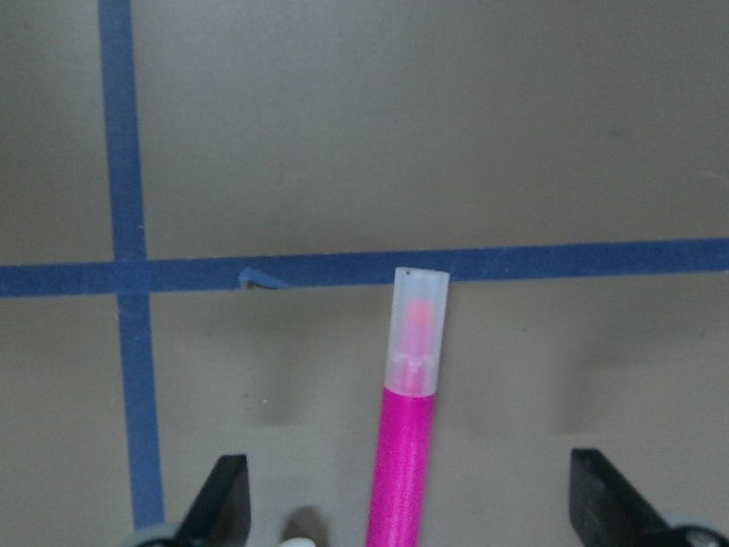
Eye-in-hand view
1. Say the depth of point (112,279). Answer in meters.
0.165 metres.
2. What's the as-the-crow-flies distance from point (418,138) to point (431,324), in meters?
0.056 metres.
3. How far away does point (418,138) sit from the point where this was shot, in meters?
0.159 metres.
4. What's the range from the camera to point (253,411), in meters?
0.165 metres.
